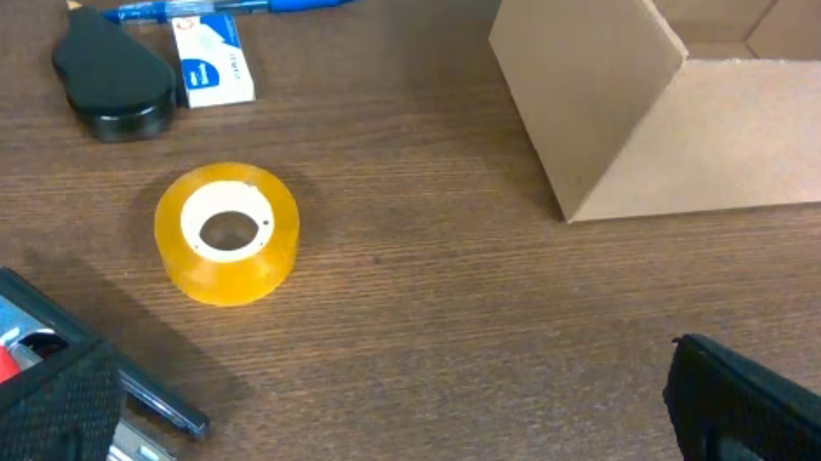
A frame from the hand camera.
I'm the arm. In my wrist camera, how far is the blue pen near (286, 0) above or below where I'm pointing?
Up by 0.6 in.
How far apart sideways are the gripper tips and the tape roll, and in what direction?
Left by 2.5 in.
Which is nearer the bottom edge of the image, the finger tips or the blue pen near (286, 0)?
The finger tips.
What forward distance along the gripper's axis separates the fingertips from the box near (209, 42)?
8.1 in.
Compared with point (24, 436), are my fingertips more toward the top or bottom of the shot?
Top.
